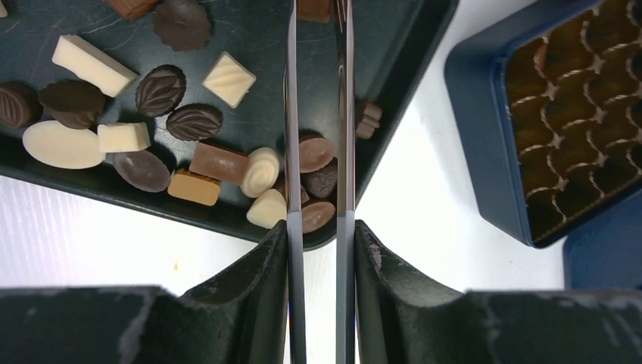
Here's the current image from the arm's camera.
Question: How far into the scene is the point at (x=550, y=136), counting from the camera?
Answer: Roughly 0.255 metres

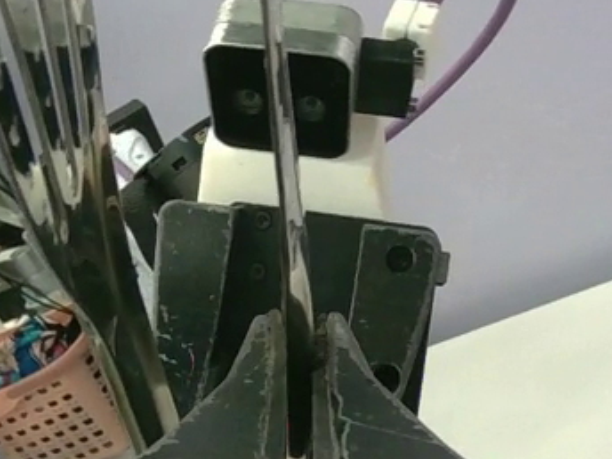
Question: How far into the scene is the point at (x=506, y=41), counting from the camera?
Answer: Roughly 0.789 metres

